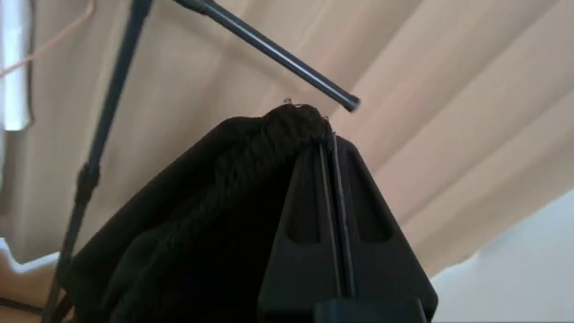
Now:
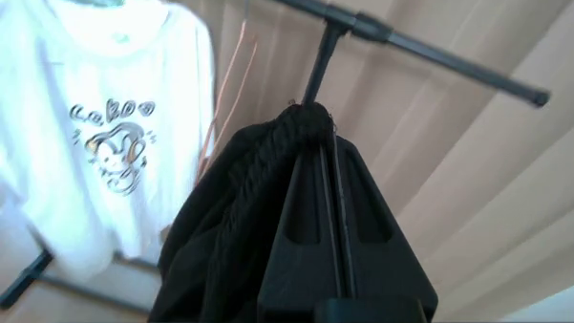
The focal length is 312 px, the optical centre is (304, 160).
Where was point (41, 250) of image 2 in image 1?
out of view
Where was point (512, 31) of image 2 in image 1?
[354, 47]
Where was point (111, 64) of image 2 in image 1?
out of view
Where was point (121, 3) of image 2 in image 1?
out of view
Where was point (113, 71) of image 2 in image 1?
out of view
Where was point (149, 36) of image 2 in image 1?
out of view
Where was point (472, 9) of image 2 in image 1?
[318, 15]
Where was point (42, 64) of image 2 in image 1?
out of view
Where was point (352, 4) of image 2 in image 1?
out of view
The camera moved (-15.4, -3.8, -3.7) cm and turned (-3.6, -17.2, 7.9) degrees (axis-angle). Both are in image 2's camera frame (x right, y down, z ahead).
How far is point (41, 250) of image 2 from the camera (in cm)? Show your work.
In image 1: out of view, so can't triangulate
Depth ≈ 118.9 cm
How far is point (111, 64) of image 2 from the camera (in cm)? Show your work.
In image 1: out of view, so can't triangulate
Depth ≈ 55.7 cm
